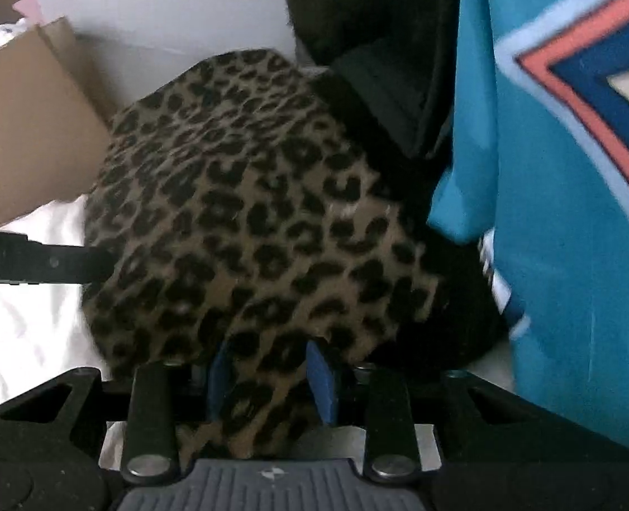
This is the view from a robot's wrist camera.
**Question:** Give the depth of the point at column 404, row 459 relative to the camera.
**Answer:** 5.8 cm

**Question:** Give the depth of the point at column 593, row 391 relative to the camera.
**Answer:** 13.8 cm

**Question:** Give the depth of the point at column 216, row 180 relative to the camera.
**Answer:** 23.8 cm

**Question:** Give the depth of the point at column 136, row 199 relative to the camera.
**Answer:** 24.3 cm

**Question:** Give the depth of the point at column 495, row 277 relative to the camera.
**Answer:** 20.7 cm

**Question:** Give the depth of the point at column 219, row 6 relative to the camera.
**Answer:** 35.9 cm

